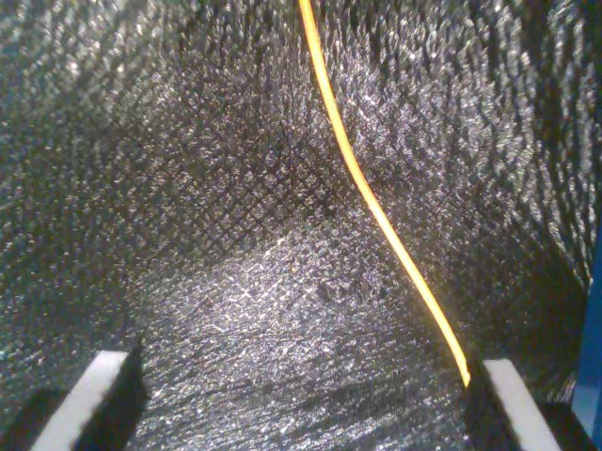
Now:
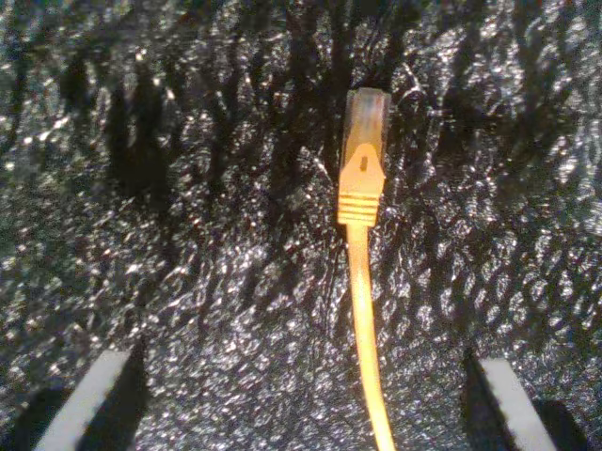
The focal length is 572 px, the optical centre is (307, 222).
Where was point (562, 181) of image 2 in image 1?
out of view
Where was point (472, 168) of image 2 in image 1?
out of view
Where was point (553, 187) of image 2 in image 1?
out of view
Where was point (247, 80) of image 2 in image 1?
out of view
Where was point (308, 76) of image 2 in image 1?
out of view
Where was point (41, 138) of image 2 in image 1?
out of view
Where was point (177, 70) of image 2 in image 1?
out of view
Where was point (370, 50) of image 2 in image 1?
out of view
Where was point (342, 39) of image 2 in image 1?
out of view
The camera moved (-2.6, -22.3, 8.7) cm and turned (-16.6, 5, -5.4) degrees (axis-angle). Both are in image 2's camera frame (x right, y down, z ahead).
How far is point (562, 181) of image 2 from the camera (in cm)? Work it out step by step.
In image 1: out of view, so can't triangulate
Estimated depth ≈ 18.1 cm
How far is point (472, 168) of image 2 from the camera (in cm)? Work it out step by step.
In image 1: out of view, so can't triangulate
Estimated depth ≈ 17.5 cm
